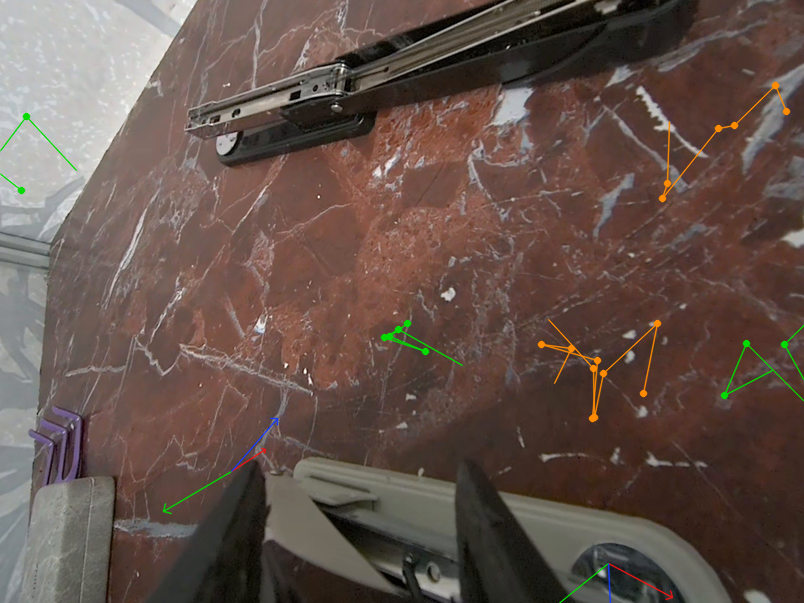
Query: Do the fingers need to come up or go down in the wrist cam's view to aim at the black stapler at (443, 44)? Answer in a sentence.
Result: As shown by the wrist cam, the gripper reaches the black stapler at (443, 44) in aim by moving up.
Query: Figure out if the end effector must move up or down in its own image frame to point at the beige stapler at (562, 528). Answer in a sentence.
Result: Aiming the end effector at the beige stapler at (562, 528) requires, in the camera image, a move down.
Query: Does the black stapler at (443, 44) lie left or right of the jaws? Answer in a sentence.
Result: The lateral correction needed for the black stapler at (443, 44) is to the right.
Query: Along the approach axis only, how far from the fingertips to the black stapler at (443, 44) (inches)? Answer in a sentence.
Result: The remaining forward travel before the fingers are even with the black stapler at (443, 44) is 5.2 inches.
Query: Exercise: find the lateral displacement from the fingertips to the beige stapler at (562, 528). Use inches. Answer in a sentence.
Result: To line the gripper up with the beige stapler at (562, 528), it needs to move 2.4 inches right.
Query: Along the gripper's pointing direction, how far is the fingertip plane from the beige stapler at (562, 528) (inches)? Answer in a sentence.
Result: Along the tool axis, the beige stapler at (562, 528) sits beyond the tool tip by 0.6 inches.
